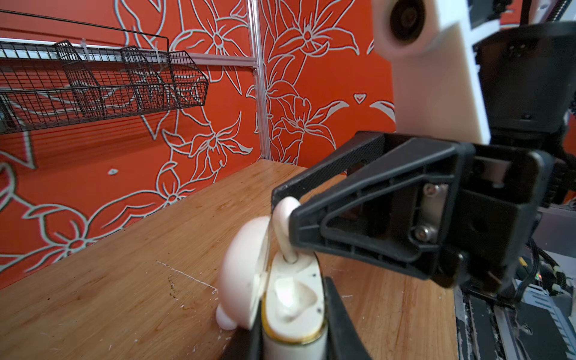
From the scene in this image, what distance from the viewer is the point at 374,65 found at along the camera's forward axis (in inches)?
25.57

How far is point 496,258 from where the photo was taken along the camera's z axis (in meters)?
0.087

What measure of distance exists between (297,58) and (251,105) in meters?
0.269

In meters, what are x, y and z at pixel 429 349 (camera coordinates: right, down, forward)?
(0.180, 0.217, 0.265)

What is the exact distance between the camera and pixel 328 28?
2.243 feet

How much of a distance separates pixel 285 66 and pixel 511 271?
2.817 feet

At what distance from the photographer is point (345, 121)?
2.498 ft

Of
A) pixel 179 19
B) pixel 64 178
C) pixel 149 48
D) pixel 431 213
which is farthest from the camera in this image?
pixel 179 19

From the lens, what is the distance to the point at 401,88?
12.3 cm

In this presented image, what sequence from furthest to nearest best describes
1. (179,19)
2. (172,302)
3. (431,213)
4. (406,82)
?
1. (179,19)
2. (172,302)
3. (406,82)
4. (431,213)

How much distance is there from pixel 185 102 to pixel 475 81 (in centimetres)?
69.0

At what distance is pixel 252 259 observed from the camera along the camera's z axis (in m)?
0.068

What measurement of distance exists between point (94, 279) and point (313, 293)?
20.87 inches

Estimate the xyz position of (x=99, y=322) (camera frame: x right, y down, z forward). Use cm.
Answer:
(-30.5, 22.0, 31.9)

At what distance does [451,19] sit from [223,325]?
0.378 m

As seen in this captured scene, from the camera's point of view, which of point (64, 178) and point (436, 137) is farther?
point (64, 178)

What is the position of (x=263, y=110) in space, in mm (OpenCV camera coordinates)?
(-134, -270, 933)

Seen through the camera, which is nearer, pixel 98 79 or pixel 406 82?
pixel 406 82

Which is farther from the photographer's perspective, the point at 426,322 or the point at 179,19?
the point at 179,19

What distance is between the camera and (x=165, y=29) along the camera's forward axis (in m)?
0.561

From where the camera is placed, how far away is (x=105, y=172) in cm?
51.0

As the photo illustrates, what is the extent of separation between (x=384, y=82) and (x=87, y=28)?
30.36 inches

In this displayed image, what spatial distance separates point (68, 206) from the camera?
46.6cm
